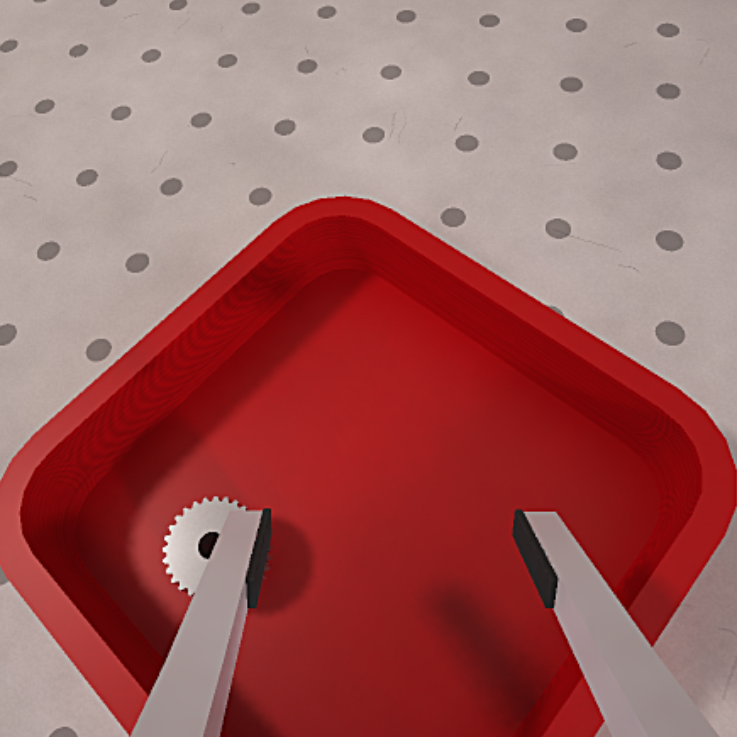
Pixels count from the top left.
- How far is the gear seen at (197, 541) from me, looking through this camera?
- roughly 15.3 cm
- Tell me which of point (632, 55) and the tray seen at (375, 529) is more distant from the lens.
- point (632, 55)
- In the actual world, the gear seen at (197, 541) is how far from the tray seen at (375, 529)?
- roughly 4.9 cm
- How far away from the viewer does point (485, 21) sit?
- roughly 26.7 cm
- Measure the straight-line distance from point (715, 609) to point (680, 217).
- roughly 13.0 cm
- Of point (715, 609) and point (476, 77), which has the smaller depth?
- point (715, 609)
